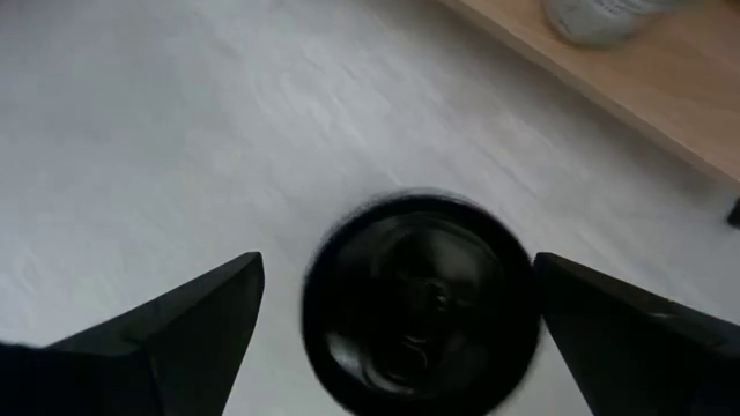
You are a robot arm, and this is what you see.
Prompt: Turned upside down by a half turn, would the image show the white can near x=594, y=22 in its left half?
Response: yes

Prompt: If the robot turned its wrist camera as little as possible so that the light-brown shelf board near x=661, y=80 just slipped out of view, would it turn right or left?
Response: left

